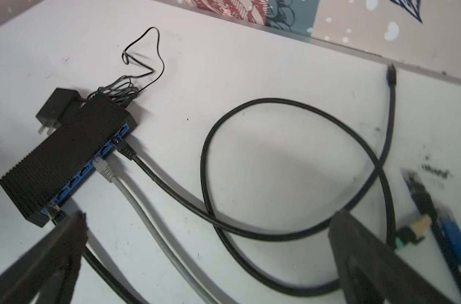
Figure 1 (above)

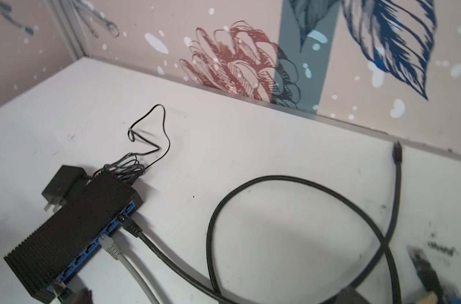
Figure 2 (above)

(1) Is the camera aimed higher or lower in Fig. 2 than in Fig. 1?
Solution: Higher.
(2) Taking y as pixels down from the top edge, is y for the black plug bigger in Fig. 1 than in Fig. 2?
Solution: No.
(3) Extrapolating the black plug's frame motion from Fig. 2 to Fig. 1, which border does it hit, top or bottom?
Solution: Top.
